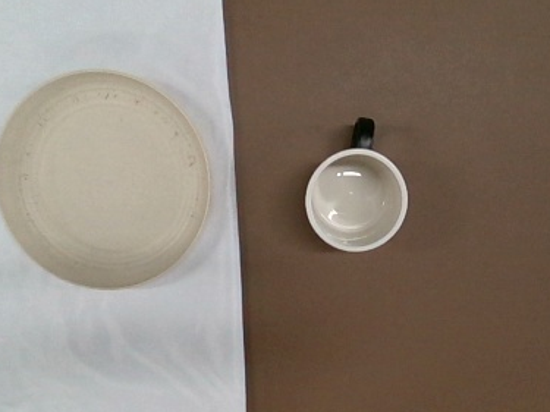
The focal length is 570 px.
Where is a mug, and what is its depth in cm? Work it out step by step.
Location: (355, 201)
Edges: (323, 241), (389, 161)
Size in pixels = √((389 - 323)² + (241 - 161)²) = 104 px
Real size ≈ 10.7 cm
Distance from the camera = focal length · real size / size in pixels = 570 · 10.7 / 104 = 58.6 cm
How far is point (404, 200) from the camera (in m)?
0.570
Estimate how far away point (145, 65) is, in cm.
58.9
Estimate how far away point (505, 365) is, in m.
0.642
